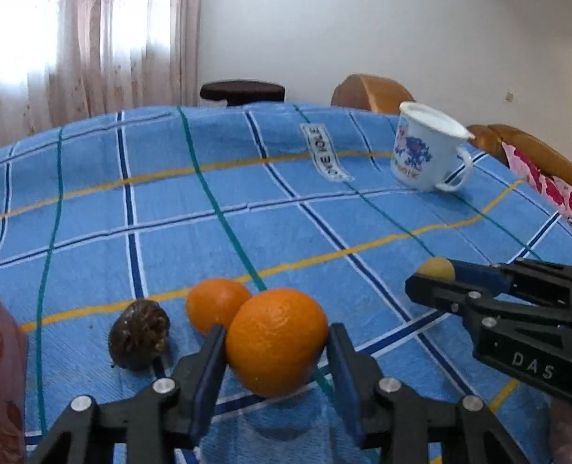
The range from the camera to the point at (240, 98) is 1.78 m.
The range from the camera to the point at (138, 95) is 1.44 m.
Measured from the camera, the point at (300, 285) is 0.19 m away.
